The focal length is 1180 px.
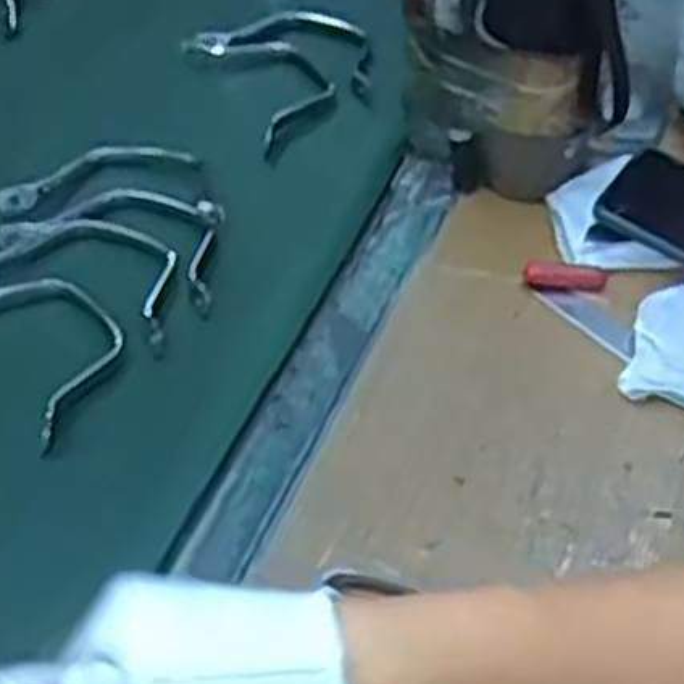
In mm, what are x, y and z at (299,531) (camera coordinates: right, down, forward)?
(-21, 92, 571)

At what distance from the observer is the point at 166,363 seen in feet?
2.20

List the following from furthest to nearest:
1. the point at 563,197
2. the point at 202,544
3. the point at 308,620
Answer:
the point at 563,197, the point at 202,544, the point at 308,620

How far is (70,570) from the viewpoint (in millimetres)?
621

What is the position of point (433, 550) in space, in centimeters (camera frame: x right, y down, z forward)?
(4.4, 10.1, 56.3)

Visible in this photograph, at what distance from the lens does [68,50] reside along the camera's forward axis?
3.093ft

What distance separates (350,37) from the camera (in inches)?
34.89

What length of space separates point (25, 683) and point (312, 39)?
63.4cm

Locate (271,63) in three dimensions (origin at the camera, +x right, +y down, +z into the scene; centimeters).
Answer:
(-5.0, -20.2, 88.8)

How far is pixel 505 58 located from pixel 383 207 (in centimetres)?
12.8

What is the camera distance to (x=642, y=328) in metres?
0.66

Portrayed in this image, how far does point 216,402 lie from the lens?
67.1 cm

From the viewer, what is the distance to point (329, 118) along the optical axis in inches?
32.85

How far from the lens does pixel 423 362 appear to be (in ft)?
2.14

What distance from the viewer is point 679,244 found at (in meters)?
0.69

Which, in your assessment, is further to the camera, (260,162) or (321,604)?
(260,162)

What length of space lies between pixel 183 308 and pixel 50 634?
19.6 centimetres

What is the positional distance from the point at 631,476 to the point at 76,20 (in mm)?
608

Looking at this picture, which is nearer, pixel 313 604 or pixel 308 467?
pixel 313 604

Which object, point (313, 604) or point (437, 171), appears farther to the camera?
point (437, 171)

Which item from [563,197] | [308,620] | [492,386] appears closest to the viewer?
[308,620]

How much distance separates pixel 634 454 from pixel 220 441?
22.7cm

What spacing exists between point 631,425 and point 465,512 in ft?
0.35
